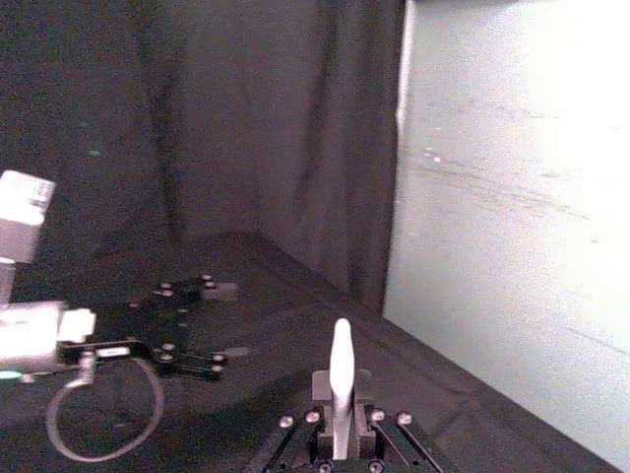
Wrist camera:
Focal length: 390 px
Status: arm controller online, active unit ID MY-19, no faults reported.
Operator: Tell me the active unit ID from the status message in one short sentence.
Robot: The active unit ID is MY-19.
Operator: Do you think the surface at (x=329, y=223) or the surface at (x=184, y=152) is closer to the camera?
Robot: The nearer one is the surface at (x=184, y=152).
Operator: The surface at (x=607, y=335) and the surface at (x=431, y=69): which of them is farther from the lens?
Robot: The surface at (x=431, y=69) is further away.
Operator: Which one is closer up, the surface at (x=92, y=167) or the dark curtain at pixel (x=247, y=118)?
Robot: The nearer one is the surface at (x=92, y=167).
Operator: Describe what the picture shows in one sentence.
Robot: Two robot grippers are seen in a workspace with dark fabric behind them and a pale, scratched panel on the right.
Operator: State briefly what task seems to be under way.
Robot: Robotic object handling
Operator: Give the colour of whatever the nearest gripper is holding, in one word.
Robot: White
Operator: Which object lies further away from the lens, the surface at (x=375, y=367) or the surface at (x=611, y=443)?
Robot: The surface at (x=611, y=443) is deeper.
